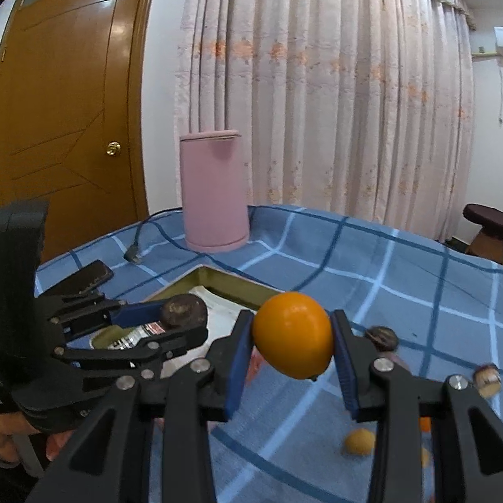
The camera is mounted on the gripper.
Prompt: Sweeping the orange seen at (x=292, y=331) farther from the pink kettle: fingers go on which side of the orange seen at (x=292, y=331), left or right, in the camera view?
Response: left

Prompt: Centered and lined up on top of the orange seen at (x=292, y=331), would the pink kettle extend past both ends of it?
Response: yes

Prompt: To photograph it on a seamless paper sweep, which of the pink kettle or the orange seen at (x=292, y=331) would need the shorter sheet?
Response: the orange

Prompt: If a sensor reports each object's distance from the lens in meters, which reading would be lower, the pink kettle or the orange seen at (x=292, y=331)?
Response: the orange

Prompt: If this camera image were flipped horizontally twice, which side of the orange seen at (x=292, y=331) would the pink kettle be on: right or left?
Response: left

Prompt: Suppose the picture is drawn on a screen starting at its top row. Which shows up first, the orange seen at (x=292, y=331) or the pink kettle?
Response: the pink kettle

